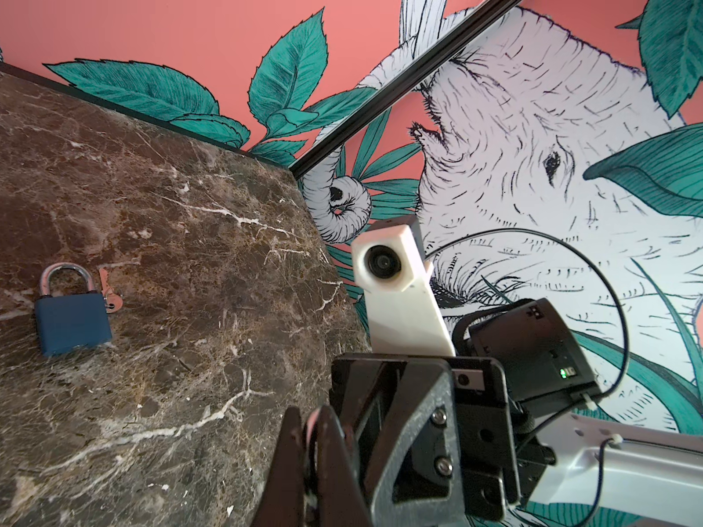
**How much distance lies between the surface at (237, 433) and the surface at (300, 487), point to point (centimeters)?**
30.1 cm.

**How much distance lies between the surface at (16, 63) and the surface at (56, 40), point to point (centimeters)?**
5.0 cm.

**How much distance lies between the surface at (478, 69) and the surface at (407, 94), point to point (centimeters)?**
14.7 cm.

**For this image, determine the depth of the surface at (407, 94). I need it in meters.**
0.712 m.

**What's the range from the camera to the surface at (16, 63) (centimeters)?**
27.4 cm.

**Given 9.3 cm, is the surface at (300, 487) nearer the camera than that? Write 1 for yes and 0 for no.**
1

